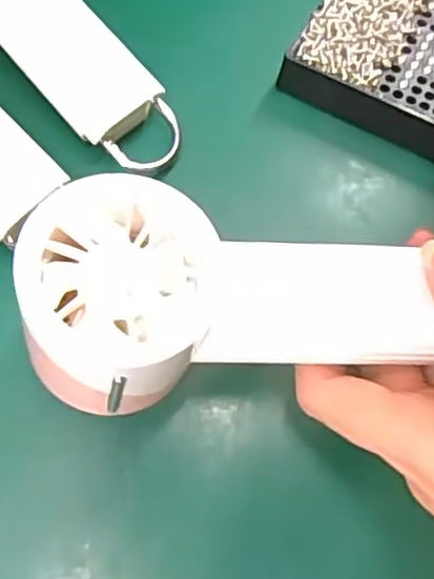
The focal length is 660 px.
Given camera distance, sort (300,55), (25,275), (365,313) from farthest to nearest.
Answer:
(300,55)
(365,313)
(25,275)

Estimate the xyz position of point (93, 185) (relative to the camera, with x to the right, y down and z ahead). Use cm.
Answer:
(-4.0, -3.4, 20.7)

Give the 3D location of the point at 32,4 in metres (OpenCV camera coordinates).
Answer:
(-0.081, -0.126, 0.272)

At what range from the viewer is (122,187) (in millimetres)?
209

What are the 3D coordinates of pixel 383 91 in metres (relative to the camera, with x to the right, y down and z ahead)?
(0.071, -0.086, 0.289)

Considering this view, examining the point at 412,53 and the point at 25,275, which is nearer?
the point at 25,275

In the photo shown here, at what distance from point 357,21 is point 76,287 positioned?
0.599 ft

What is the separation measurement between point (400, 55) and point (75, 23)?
0.476 feet

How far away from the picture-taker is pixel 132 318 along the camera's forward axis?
0.674 feet

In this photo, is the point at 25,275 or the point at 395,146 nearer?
the point at 25,275

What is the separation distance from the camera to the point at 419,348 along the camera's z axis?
232mm

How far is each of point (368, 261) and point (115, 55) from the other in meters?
0.138

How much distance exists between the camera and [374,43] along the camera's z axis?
0.292 m

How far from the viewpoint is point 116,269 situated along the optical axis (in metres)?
0.209

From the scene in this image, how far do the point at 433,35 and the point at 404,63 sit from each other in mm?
22

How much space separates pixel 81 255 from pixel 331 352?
3.51 inches

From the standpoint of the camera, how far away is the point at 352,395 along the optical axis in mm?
225

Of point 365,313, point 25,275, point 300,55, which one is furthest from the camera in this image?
point 300,55

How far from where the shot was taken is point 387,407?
0.217 metres

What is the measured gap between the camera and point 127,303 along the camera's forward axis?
8.15 inches

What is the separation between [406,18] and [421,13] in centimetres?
1.2

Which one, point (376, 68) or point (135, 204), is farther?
point (376, 68)

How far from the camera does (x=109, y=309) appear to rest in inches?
8.03
